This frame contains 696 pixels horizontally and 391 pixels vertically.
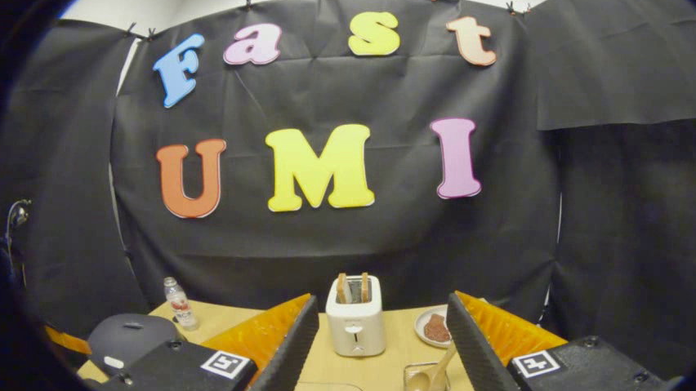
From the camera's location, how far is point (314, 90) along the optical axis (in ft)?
2.908

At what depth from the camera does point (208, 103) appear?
2.768 ft

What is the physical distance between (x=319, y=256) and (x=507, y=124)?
922 millimetres

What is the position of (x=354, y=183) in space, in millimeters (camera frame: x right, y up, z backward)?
(20, 47, -887)

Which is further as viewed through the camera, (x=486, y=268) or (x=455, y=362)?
(x=486, y=268)

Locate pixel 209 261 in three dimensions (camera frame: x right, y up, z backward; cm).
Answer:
(-52.7, -27.6, -86.3)

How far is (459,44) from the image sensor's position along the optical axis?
2.922 ft

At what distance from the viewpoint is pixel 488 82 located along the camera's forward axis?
87.3 cm

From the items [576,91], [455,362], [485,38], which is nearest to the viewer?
[455,362]

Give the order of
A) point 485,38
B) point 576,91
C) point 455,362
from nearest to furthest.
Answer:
point 455,362 → point 576,91 → point 485,38

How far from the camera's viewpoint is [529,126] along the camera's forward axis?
86.9cm

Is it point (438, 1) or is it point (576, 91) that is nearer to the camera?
point (576, 91)

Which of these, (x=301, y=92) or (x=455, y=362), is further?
(x=301, y=92)

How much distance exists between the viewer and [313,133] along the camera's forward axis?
0.893 m

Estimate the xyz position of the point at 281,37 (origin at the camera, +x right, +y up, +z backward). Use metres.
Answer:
(-0.296, 0.725, -0.871)

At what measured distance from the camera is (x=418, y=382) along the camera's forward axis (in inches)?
13.25

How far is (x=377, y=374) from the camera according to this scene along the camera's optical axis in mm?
455

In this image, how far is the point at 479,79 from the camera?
885mm

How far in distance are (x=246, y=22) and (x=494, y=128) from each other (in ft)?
3.846

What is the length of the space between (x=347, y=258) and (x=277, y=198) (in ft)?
1.089

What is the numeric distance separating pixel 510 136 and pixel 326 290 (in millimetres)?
971

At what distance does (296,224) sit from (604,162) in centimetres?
111.9

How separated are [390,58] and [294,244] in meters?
0.864
